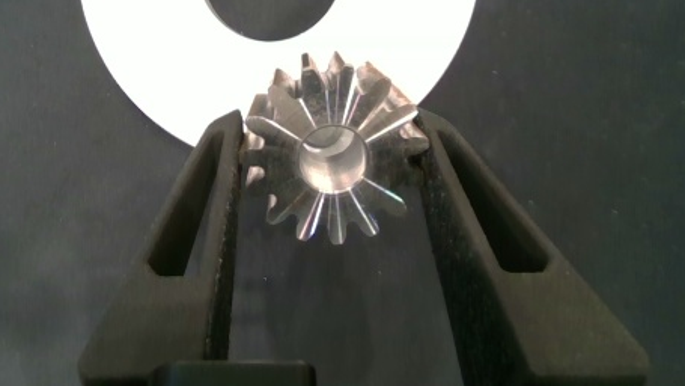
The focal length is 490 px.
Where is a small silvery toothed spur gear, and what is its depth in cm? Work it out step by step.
Location: (331, 140)
Edge pixels: (245, 120), (406, 176)
Size in pixels = sqrt((406 - 245)^2 + (176 - 120)^2) = 170 px
Actual size ≈ 3.8 cm
Depth = focal length * actual size / size in pixels = 490 * 3.8 / 170 = 11.0 cm
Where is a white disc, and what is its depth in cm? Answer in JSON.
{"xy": [191, 71], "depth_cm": 17.5}
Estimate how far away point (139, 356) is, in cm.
6.5
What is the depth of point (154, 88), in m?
0.179
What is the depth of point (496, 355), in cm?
7.2
